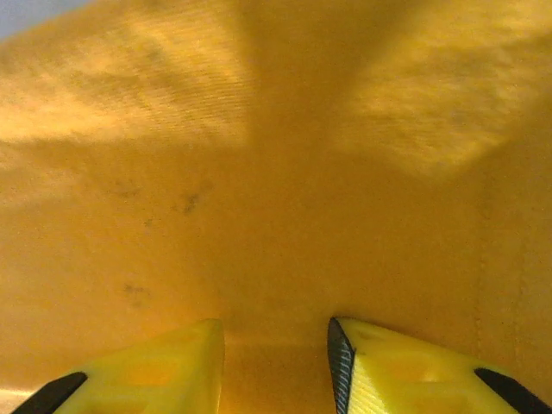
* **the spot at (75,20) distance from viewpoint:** 7.0 centimetres
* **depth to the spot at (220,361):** 8.7 centimetres
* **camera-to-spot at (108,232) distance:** 9.5 centimetres
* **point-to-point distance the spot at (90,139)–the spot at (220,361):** 6.5 centimetres
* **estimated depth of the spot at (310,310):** 9.2 centimetres
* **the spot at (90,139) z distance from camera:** 8.4 centimetres
